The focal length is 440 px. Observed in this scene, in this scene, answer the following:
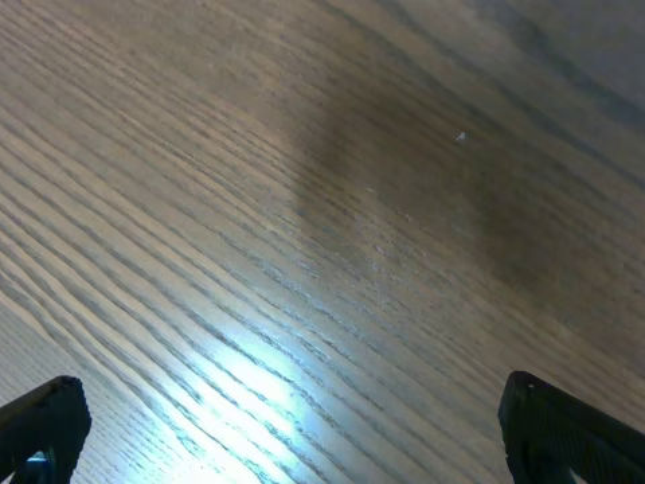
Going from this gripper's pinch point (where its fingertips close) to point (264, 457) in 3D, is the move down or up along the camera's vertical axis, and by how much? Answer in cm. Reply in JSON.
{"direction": "down", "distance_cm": 6.4}

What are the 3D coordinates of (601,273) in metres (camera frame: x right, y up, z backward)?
(0.109, -0.012, -0.181)

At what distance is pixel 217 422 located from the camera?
0.196m

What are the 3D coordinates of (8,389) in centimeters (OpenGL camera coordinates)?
(-15.8, -7.4, -20.4)

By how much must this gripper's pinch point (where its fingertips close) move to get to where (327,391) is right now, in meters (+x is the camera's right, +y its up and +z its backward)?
(0.011, -0.032, -0.097)

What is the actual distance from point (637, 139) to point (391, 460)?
0.163m

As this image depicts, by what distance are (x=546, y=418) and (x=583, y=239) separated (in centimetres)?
12.2

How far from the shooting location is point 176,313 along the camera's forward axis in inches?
7.70

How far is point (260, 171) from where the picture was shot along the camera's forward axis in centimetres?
19.1

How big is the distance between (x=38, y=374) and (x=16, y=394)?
0.056ft

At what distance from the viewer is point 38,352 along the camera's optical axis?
0.663 feet

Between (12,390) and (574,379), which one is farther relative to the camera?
(12,390)

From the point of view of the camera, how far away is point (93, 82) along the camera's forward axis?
0.641 feet

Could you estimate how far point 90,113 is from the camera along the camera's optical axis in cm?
19.6

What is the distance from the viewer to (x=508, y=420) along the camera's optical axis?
3.75 inches

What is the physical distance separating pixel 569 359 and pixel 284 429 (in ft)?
0.400

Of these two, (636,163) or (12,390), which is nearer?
(636,163)

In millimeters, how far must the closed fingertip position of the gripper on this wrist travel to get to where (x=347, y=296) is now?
97

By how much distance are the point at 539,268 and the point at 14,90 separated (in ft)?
0.828

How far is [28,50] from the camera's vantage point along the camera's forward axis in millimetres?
197

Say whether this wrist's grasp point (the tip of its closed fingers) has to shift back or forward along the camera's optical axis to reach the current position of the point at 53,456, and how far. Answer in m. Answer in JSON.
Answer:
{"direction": "back", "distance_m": 0.018}

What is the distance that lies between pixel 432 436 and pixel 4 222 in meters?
0.224

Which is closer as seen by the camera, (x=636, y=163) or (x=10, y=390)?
(x=636, y=163)

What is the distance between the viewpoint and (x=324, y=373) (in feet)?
0.628

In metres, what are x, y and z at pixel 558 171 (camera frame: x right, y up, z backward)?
(0.093, 0.028, -0.181)
